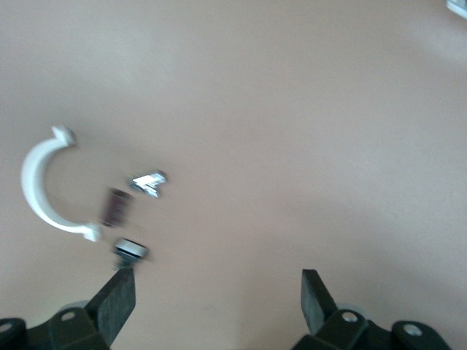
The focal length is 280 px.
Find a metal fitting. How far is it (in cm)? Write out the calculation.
Pixel: (150, 181)
Endpoints: (143, 192), (152, 172)
Apparent size = sqrt((152 - 143)^2 + (192 - 172)^2) = 22 px
True size ≈ 3.8 cm
Depth = focal length * true size / apparent size = 280 * 3.8 / 22 = 48.4 cm
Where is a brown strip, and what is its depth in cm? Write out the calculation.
Pixel: (117, 208)
Endpoints: (109, 227), (122, 191)
Apparent size = sqrt((122 - 109)^2 + (227 - 191)^2) = 38 px
True size ≈ 6.5 cm
Depth = focal length * true size / apparent size = 280 * 6.5 / 38 = 47.9 cm
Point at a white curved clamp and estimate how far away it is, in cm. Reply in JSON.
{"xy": [41, 186], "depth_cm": 50.0}
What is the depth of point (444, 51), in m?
0.45
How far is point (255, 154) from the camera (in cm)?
48.5
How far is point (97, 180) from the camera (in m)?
0.50
